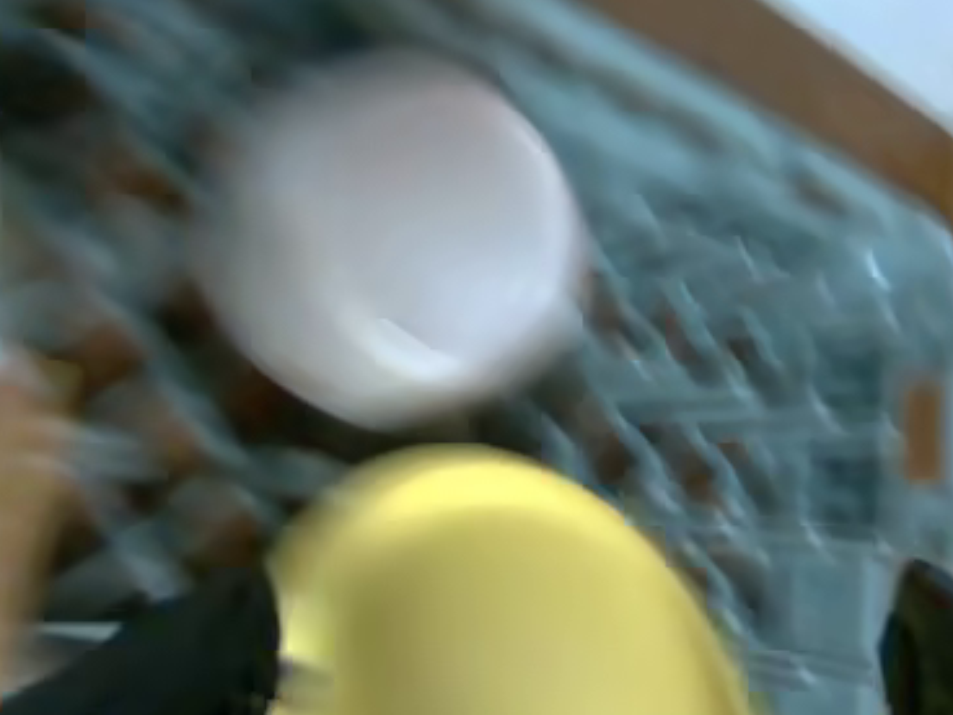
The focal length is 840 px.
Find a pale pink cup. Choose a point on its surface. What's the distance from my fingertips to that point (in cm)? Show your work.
Where the fingertips would meet: pixel (573, 634), depth ≈ 9.5 cm
Pale pink cup: pixel (402, 239), depth ≈ 23.7 cm
Ahead = object depth - fingertip depth = 23.7 - 9.5 = 14.2 cm
Right of the fingertips ≈ -4.8 cm
Down from the fingertips ≈ -5.9 cm
Total distance = sqrt(ahead^2 + right^2 + down^2) = sqrt(14.2^2 + (-4.8)^2 + (-5.9)^2) = 16.1 cm
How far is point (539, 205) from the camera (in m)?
0.268
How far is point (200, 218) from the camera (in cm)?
28.2
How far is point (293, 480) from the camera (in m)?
0.294
